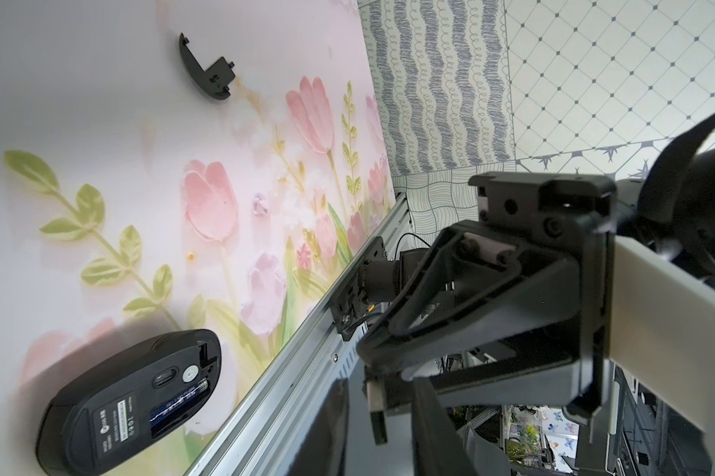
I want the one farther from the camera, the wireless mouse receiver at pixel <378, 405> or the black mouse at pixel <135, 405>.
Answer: The black mouse, by depth.
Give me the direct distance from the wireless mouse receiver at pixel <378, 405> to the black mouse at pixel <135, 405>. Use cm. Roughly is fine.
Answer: About 17 centimeters.
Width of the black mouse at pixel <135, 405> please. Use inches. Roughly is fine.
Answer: Roughly 2 inches.
